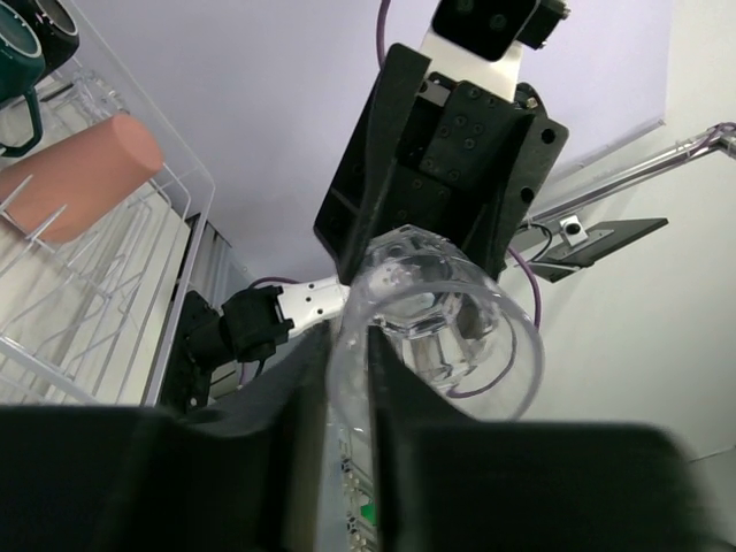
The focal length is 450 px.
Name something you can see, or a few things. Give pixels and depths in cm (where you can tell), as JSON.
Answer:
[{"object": "dark green mug", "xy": [17, 58]}, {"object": "salmon-orange cup", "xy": [75, 173], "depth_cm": 39.8}]

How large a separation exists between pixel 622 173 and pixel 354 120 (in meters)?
0.541

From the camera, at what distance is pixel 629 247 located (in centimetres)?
113.3

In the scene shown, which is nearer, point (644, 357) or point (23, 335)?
point (23, 335)

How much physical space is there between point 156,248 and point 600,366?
55.15 inches

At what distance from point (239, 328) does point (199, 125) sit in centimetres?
34.8

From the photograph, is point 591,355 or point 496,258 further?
point 591,355

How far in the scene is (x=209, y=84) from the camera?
66.1 centimetres

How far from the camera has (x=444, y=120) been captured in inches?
8.94

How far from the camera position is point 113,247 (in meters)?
0.559

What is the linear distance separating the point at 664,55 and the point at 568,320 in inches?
28.45

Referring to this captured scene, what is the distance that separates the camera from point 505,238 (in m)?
0.198

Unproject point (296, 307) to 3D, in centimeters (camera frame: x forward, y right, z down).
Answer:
(57.1, -8.9, 3.6)

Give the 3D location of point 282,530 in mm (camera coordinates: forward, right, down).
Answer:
(71, -13, 40)

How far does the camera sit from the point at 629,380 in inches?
61.86

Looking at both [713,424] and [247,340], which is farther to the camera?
[713,424]

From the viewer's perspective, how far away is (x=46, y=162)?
1.314 feet

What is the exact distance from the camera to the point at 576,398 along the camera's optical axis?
159.6 centimetres
